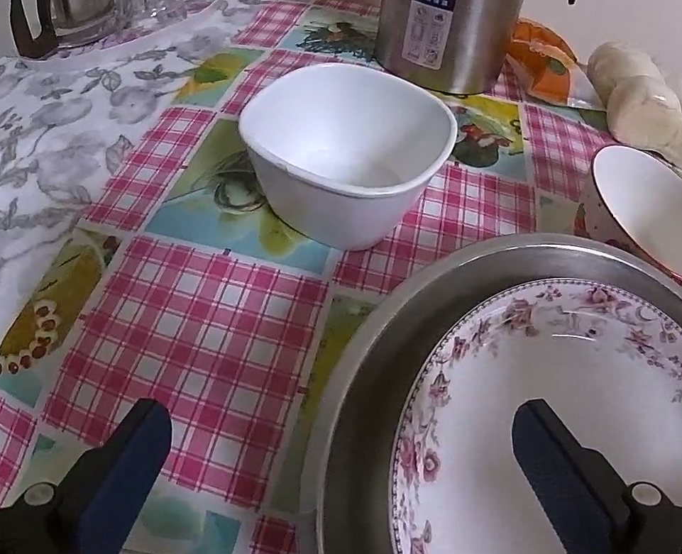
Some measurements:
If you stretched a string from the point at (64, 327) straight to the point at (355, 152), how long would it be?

8.3 inches

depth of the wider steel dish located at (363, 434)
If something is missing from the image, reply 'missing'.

5.4 inches

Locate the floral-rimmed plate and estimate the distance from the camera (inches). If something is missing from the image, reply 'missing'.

(639, 398), 6.8 inches

